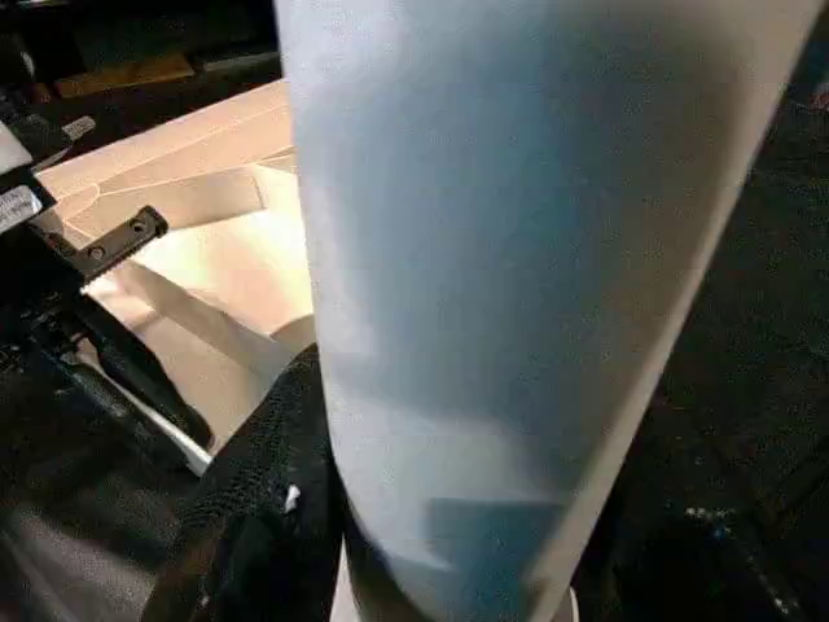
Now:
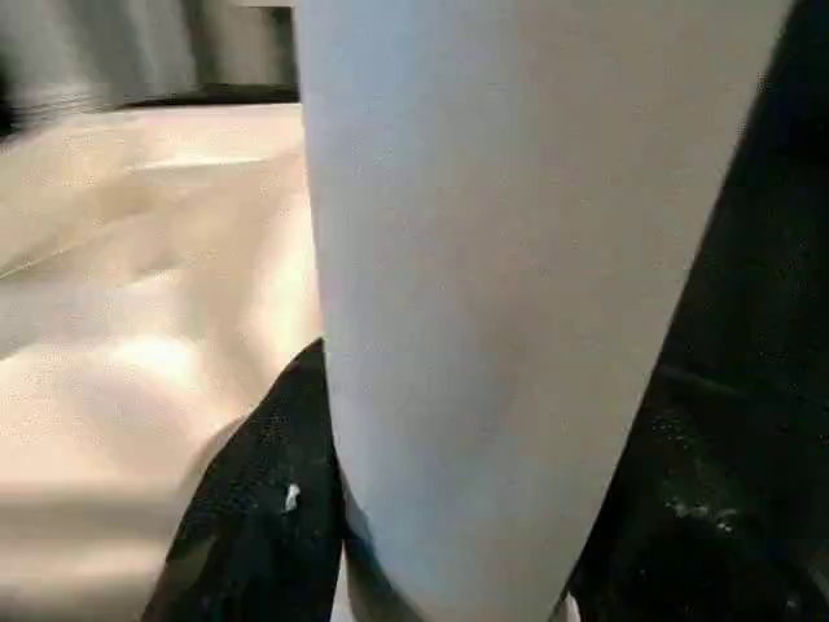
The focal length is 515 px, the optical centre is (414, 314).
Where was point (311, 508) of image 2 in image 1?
on the gripper
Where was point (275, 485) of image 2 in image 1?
on the gripper
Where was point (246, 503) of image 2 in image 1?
on the gripper
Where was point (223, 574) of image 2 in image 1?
on the gripper
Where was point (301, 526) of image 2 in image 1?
on the gripper
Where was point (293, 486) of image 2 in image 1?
on the gripper
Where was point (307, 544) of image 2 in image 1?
on the gripper
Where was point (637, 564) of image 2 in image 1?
on the gripper
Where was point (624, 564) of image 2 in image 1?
on the gripper
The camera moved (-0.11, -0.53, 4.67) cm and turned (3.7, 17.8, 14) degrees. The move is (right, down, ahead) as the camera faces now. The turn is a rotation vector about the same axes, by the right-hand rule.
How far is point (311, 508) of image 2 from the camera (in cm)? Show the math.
Match in image 1: it moves with the camera, so can't triangulate
Estimated depth ≈ 6.8 cm
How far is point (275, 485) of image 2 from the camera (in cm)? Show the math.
Match in image 1: it moves with the camera, so can't triangulate
Estimated depth ≈ 6.5 cm
